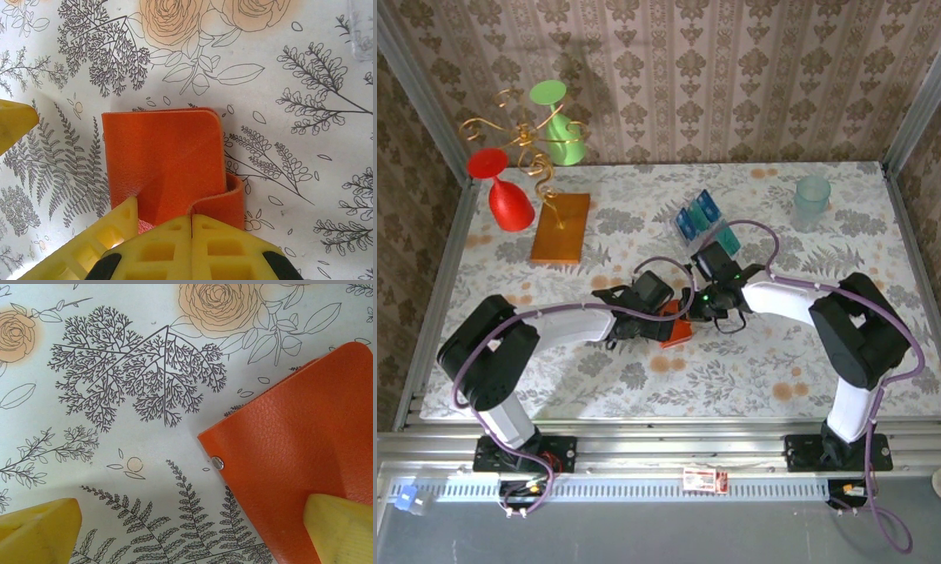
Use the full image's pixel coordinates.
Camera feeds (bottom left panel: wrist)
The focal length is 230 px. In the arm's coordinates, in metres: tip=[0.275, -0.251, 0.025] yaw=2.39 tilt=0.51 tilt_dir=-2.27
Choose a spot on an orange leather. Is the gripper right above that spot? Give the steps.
Orange leather: pixel (291, 453)
Going straight down, the gripper lands at: (193, 499)
Offset right in the picture ≈ 0.040 m
Offset up in the picture ≈ 0.021 m
Picture right, in the arm's axes = (cos(yaw), sin(yaw)) = (cos(2.39), sin(2.39)) = (-0.731, 0.683)
Picture up, in the arm's axes = (-sin(yaw), cos(yaw)) = (-0.683, -0.731)
Move = offset right × picture right + offset up × picture up = 0.040 × (-0.731, 0.683) + 0.021 × (-0.683, -0.731) = (-0.044, 0.012) m
Target = tip + move = (0.275, -0.251) + (-0.044, 0.012) = (0.231, -0.239) m
Distance to move = √((-0.044)² + 0.012²) = 0.046 m
Lined up (within 0.02 m)? 0.046 ≥ 0.02, so no
